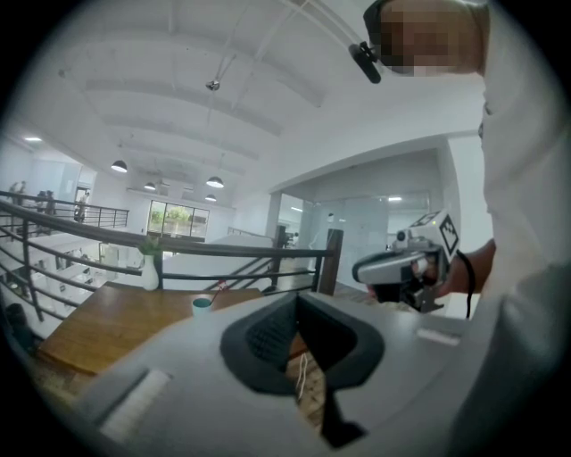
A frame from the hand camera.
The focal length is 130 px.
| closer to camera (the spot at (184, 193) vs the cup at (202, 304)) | The cup at (202, 304). |
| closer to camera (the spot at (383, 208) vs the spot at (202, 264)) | The spot at (202, 264). |
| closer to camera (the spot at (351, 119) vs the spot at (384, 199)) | The spot at (351, 119). |
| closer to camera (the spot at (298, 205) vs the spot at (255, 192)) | The spot at (255, 192). |
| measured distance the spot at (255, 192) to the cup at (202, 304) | 404 cm. |
